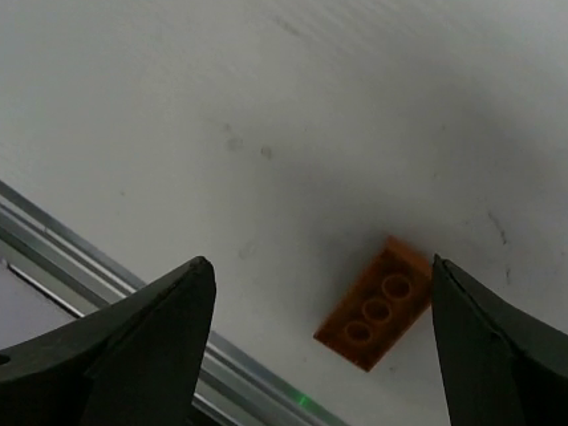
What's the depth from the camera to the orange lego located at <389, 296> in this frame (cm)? 22.7 centimeters.
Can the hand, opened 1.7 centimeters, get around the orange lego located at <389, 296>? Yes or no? No.
